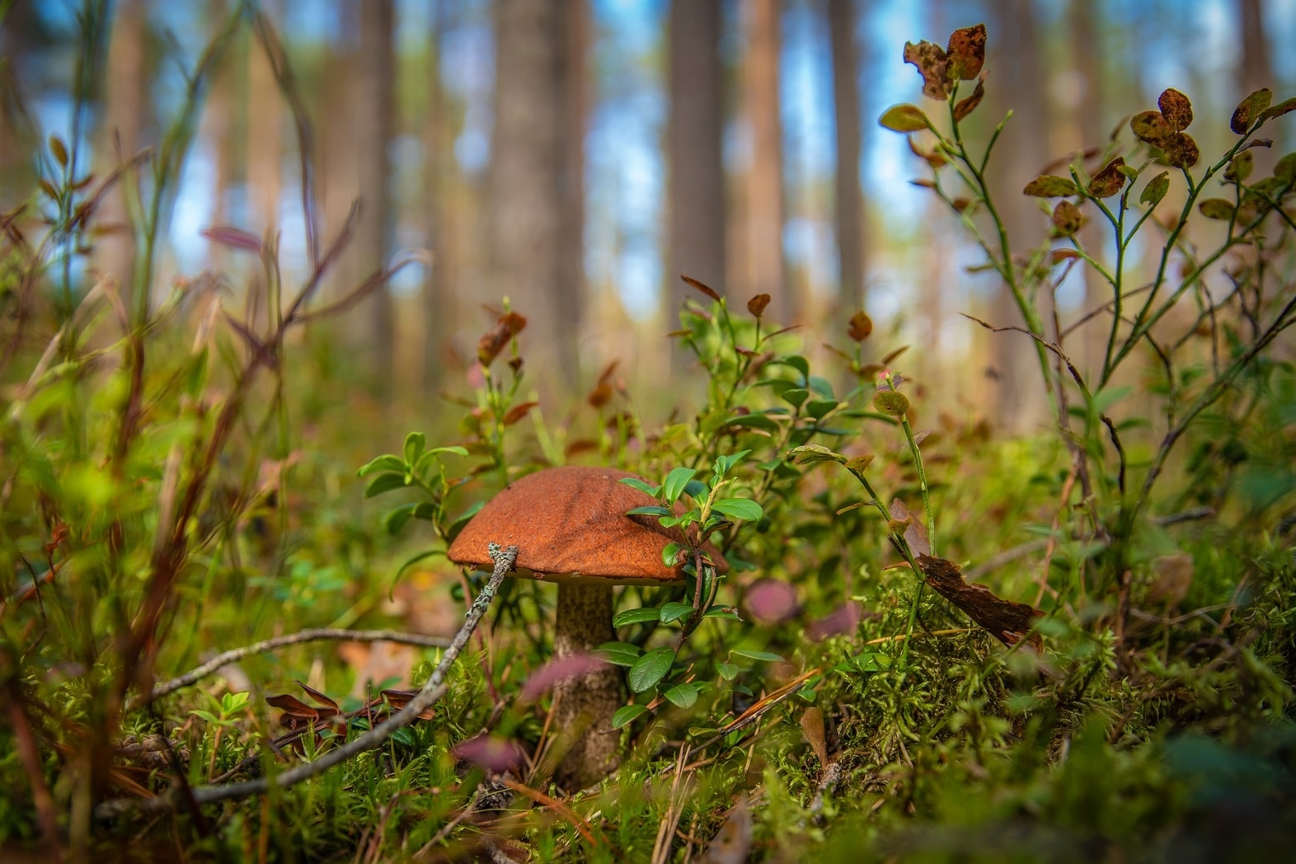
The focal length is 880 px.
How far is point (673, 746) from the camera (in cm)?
32.5
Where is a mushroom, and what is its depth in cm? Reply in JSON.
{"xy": [584, 579], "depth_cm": 28.4}
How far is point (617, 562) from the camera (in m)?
0.279
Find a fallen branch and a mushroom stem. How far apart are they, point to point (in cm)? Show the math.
Fallen branch: at (357, 744), depth ≈ 25.6 cm
Mushroom stem: at (586, 687), depth ≈ 33.7 cm
Difference across the image ≈ 6.8 cm
Depth difference = 33.7 - 25.6 = 8.1 cm
Distance = √(difference across the image² + depth difference²) = √(6.8² + 8.1²) = 10.6 cm
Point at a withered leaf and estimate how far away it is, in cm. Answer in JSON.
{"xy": [979, 601], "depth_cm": 28.9}
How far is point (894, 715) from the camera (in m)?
0.296
